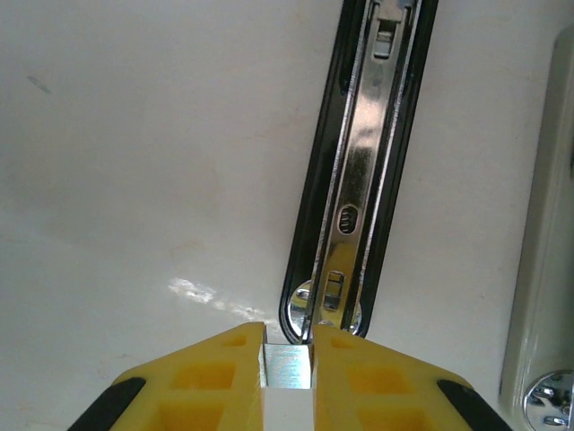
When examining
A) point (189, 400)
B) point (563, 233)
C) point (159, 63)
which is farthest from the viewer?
point (159, 63)

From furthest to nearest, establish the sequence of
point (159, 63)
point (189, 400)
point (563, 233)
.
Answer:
point (159, 63), point (563, 233), point (189, 400)

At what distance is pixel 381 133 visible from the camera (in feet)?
0.36

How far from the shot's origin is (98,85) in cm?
15.0

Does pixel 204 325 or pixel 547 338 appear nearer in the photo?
pixel 547 338

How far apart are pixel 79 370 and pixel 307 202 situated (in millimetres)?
140

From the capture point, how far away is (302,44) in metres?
0.13

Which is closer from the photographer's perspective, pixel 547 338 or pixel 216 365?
pixel 216 365

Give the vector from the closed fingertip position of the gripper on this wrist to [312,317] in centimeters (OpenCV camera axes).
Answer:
(0.9, 0.5, 3.9)

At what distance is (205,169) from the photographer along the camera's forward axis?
0.15 metres

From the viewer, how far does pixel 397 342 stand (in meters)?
0.14

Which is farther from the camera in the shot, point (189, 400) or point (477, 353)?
point (477, 353)

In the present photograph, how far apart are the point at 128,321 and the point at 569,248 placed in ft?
0.59

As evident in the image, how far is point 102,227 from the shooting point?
15.9cm

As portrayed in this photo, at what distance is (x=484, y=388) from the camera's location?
139mm

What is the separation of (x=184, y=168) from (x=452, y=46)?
0.371 feet

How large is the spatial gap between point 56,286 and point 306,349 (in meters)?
0.14

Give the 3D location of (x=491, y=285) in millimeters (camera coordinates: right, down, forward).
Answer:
(79, 27, 134)

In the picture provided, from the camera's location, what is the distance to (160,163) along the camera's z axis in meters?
0.15

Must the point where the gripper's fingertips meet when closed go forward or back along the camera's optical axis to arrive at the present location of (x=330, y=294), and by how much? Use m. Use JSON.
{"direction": "forward", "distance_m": 0.036}

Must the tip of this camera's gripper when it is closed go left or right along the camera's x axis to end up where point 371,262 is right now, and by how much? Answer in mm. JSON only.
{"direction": "right", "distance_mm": 32}

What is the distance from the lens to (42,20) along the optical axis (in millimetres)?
151

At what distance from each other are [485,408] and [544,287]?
91mm

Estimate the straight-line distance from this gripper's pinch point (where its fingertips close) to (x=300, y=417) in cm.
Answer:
8.2

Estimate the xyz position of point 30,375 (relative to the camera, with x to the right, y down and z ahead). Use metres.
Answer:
(-0.129, 0.081, 0.177)

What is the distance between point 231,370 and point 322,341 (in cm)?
2.2

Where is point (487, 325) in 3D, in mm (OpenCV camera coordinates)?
(79, 43, 136)
